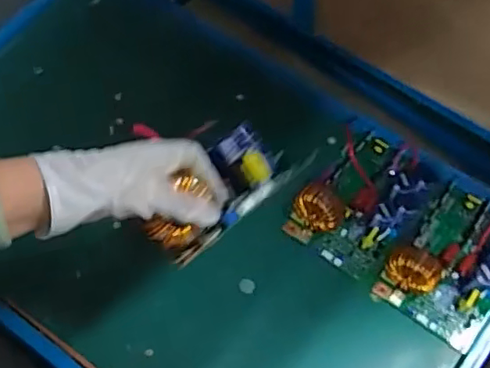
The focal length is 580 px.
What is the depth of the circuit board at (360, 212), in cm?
78.6
